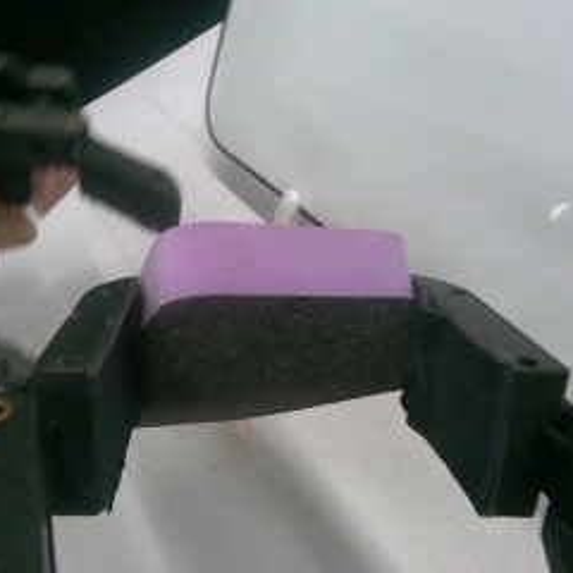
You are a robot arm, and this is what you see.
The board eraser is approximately 4.7 centimeters in width.
